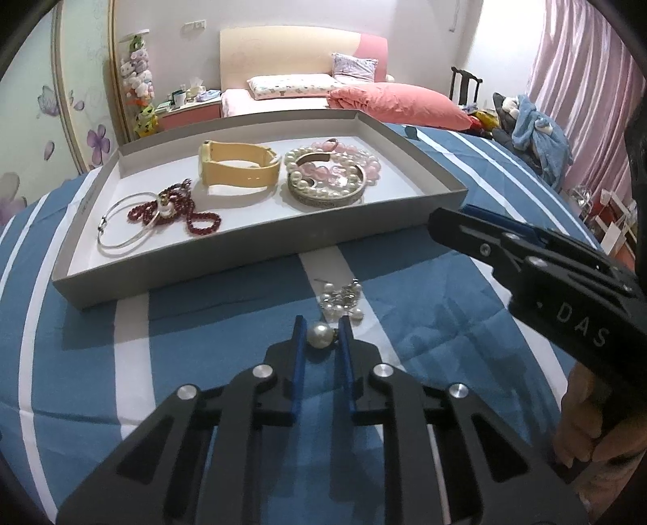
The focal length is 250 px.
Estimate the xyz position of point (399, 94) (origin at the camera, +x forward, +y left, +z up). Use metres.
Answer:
(0.993, -0.388, 0.851)

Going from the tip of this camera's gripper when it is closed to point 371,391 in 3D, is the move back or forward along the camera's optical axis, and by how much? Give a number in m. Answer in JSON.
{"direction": "back", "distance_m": 0.060}

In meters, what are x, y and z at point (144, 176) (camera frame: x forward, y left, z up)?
(0.214, 0.200, 0.098)

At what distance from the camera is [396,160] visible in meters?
0.258

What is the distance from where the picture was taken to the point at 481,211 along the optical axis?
4.87 inches

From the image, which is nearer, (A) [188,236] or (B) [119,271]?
(B) [119,271]

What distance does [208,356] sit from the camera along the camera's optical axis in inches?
4.48

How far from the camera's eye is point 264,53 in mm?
1393

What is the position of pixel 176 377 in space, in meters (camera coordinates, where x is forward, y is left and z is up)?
(0.103, 0.076, -0.059)

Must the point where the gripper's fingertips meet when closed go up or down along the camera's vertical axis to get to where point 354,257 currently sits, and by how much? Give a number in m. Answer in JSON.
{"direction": "up", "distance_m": 0.039}

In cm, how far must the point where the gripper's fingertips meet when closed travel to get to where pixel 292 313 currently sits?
1.8

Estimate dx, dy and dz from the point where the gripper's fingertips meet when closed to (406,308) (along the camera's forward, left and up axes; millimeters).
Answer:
(14, -52, 7)

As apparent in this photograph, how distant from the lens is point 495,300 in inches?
6.05

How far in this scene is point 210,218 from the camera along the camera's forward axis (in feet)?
0.571

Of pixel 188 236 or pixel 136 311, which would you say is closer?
pixel 136 311

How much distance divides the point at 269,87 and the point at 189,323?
68.81 inches

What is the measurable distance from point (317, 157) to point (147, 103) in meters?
1.985

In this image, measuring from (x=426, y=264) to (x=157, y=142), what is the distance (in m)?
0.314

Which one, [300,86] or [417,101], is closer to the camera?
[417,101]

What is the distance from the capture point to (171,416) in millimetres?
50

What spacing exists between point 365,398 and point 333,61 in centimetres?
232.5

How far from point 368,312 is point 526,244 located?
0.308 ft

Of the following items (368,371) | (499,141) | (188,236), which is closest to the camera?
(368,371)

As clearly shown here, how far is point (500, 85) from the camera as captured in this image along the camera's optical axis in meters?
1.585

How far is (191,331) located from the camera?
4.76 inches

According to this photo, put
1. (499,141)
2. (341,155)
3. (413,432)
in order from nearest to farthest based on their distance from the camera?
(413,432), (341,155), (499,141)

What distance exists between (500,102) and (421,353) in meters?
2.321
